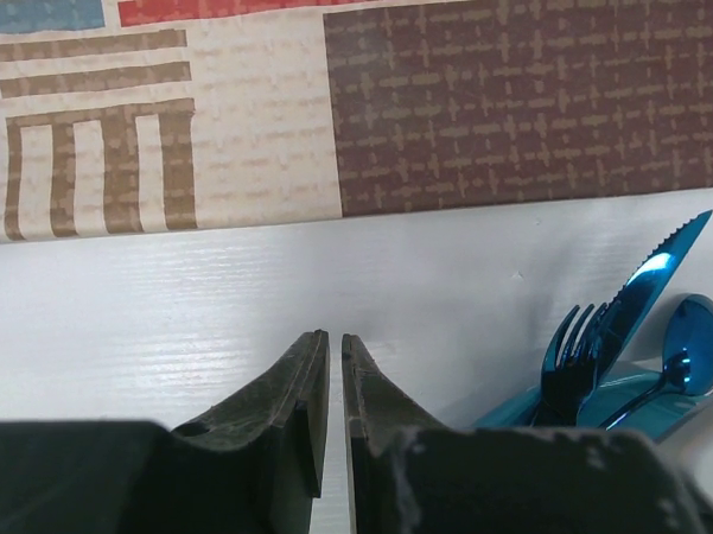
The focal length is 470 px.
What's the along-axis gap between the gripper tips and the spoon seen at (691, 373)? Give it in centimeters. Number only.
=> 2.8
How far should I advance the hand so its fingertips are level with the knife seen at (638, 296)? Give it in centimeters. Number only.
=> 4.4
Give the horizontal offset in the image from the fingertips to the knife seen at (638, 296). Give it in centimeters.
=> right by 13.4
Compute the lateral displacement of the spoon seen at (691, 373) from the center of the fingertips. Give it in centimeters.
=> right by 17.1
